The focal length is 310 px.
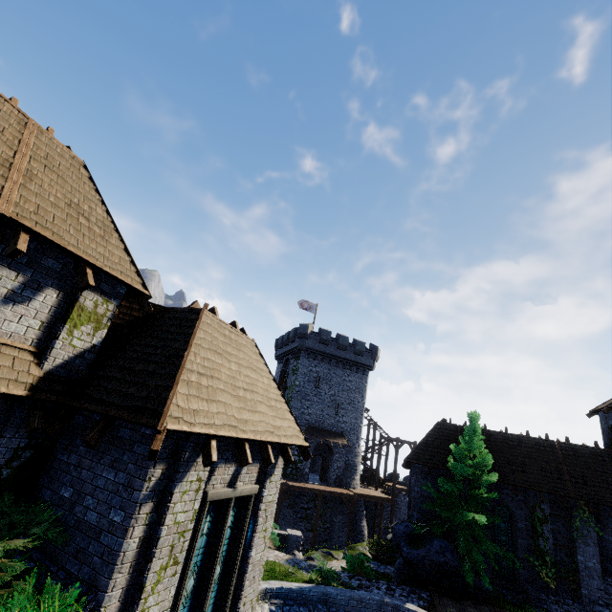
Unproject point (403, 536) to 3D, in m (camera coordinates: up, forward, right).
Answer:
(-13.63, 18.06, 5.73)

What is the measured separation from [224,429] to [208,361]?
1.78m

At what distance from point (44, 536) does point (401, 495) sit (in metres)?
45.2

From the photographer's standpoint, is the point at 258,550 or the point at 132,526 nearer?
the point at 132,526

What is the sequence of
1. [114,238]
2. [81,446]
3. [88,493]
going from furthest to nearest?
[114,238] → [81,446] → [88,493]

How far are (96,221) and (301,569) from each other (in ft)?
59.6

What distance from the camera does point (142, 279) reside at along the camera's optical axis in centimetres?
848

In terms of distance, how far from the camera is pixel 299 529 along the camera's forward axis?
30844 mm

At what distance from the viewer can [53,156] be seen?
25.5 ft

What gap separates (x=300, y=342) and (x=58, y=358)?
3117 cm

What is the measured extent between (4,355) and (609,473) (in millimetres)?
29004

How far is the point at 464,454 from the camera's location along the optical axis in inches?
765

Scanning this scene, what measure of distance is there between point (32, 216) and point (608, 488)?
2906cm

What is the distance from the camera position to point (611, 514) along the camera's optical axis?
17484mm

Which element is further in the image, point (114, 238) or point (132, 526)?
point (114, 238)

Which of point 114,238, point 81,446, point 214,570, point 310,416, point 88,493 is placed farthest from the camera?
point 310,416

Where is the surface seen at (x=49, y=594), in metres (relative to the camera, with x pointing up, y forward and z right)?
(-4.23, 4.49, -3.77)

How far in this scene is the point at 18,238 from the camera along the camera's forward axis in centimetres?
584

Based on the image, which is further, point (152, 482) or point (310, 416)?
point (310, 416)

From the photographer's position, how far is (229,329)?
10.2 metres

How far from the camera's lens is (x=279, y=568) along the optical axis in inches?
560

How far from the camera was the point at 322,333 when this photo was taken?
38094 mm

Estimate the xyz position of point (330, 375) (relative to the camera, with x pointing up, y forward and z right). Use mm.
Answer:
(-8602, 37969, 3026)
